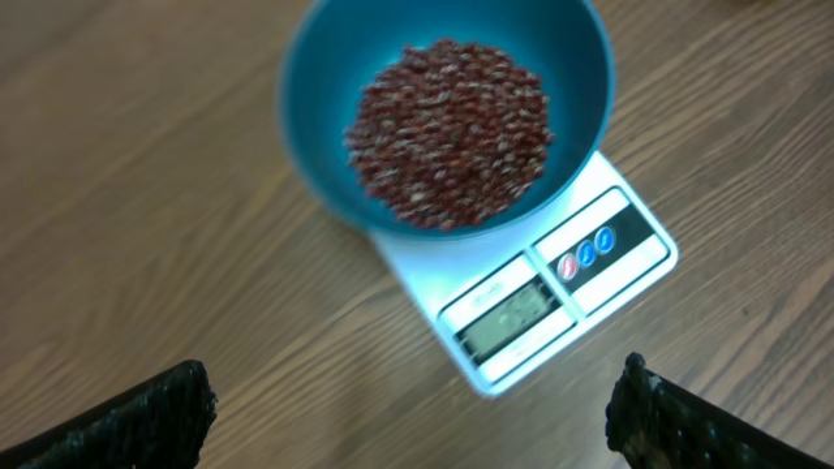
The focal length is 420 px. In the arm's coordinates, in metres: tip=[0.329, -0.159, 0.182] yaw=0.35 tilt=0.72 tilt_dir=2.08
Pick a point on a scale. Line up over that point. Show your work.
Scale: pixel (514, 288)
Spot straight below the gripper: (454, 359)
Error right in the picture ≈ 0.037 m
Error up in the picture ≈ 0.044 m
Picture right, in the arm's axes = (cos(yaw), sin(yaw)) = (cos(0.35), sin(0.35)) = (0.939, 0.343)
Picture up, in the arm's axes = (-sin(yaw), cos(yaw)) = (-0.343, 0.939)
Move = error right × picture right + error up × picture up = 0.037 × (0.939, 0.343) + 0.044 × (-0.343, 0.939) = (0.020, 0.054) m
New position = tip + move = (0.329, -0.159) + (0.020, 0.054) = (0.349, -0.105) m
Length of the move = √(0.020² + 0.054²) = 0.058 m
Lined up before the move (within 0.02 m)? 0.058 ≥ 0.02, so no
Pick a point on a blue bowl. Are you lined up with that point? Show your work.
Blue bowl: pixel (355, 37)
Spot straight below the gripper: (454, 359)
Error right in the picture ≈ -0.056 m
Error up in the picture ≈ 0.191 m
Picture right, in the arm's axes = (cos(yaw), sin(yaw)) = (cos(0.35), sin(0.35)) = (0.939, 0.343)
Picture up, in the arm's axes = (-sin(yaw), cos(yaw)) = (-0.343, 0.939)
Move = error right × picture right + error up × picture up = -0.056 × (0.939, 0.343) + 0.191 × (-0.343, 0.939) = (-0.118, 0.160) m
New position = tip + move = (0.329, -0.159) + (-0.118, 0.160) = (0.211, 0.001) m
Length of the move = √((-0.118)² + 0.160²) = 0.199 m
Lined up (within 0.02 m)? 0.199 ≥ 0.02, so no
